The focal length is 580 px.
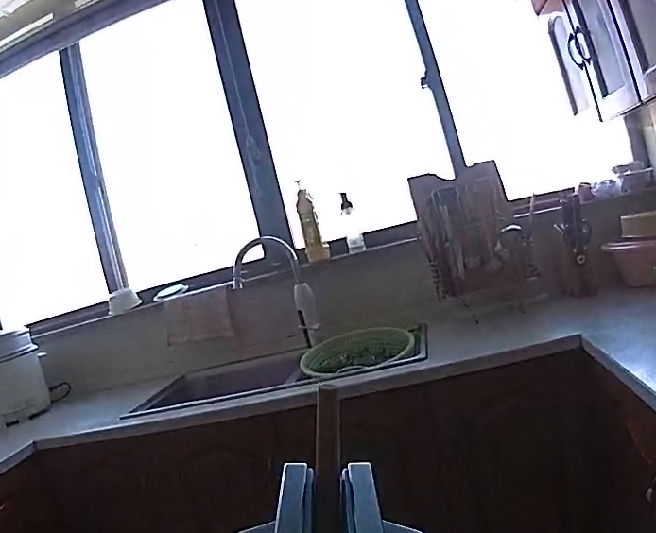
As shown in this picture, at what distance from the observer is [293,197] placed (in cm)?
200.6

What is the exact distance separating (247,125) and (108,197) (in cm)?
62.2

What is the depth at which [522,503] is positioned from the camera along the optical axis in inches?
47.81

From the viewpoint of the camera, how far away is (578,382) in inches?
46.20

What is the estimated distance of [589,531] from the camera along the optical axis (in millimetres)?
1187

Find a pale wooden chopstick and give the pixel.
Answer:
[325, 427]

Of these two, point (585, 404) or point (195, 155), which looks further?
point (195, 155)

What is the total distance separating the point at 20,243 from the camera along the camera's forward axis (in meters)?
2.203

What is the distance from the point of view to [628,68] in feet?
3.798

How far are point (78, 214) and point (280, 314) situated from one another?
963 mm

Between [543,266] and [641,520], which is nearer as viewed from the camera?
[641,520]

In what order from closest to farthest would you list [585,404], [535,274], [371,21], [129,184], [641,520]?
[641,520] < [585,404] < [535,274] < [371,21] < [129,184]

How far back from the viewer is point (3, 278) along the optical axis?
87.62 inches

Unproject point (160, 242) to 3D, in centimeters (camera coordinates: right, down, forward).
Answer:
(-62.5, -9.7, 212.3)

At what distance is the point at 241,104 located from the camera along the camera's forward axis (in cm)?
201.5

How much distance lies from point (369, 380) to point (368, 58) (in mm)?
1203

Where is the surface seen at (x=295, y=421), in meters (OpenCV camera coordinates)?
(-0.074, 0.352, 1.292)

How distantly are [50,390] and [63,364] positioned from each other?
0.419ft
